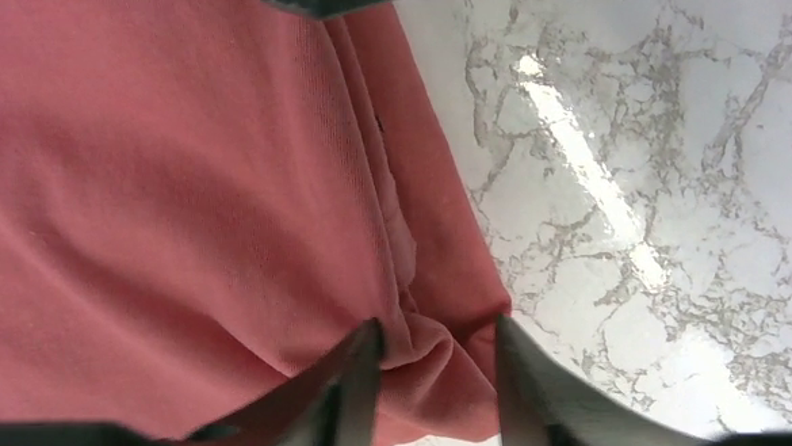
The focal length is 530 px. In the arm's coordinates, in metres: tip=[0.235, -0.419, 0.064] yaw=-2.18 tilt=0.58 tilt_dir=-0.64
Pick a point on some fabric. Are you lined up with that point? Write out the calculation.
Fabric: at (211, 208)
Spot straight below the gripper: (434, 316)
Gap right in the image ≈ -0.065 m
Gap up in the image ≈ 0.032 m
Image right, in the arm's axes = (cos(yaw), sin(yaw)) = (cos(-2.18), sin(-2.18)) = (-0.572, -0.820)
Image up, in the arm's axes = (-sin(yaw), cos(yaw)) = (0.820, -0.572)
Move = gap right × image right + gap up × image up = -0.065 × (-0.572, -0.820) + 0.032 × (0.820, -0.572) = (0.063, 0.035) m
Target = tip + move = (0.235, -0.419) + (0.063, 0.035) = (0.298, -0.384) m
Length of the move = √(0.063² + 0.035²) = 0.072 m
Lined up (within 0.02 m)? 0.072 ≥ 0.02, so no
